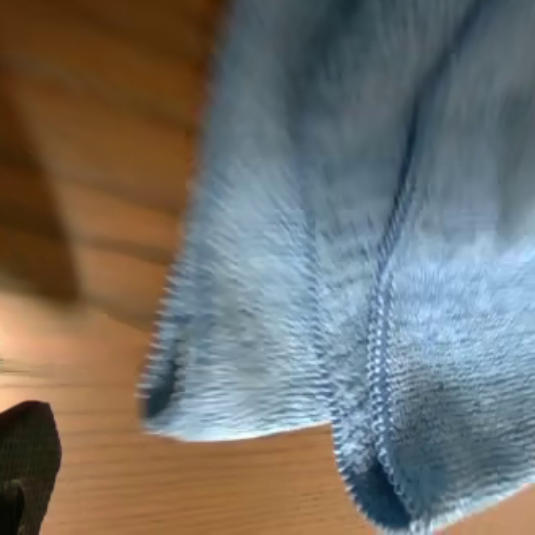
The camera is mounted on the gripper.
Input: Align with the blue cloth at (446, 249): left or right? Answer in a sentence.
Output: Horizontally, the blue cloth at (446, 249) is offset from the gripper to the right.
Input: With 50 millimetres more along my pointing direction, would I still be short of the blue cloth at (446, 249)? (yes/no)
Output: No.
